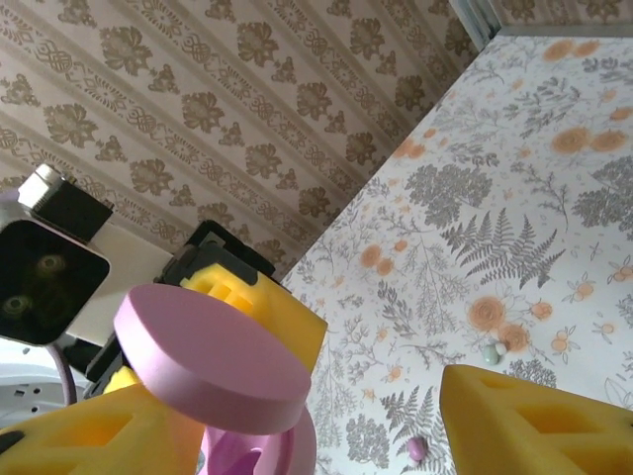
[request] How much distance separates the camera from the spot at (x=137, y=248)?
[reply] 177 mm from the camera.
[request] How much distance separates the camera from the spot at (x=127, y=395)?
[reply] 76 mm from the camera.
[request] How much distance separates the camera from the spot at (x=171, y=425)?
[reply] 73 mm from the camera.
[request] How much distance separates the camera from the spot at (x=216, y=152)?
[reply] 676 mm from the camera.
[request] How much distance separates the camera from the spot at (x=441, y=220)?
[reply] 549 mm from the camera.
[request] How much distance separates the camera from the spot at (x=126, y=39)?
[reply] 558 mm from the camera.
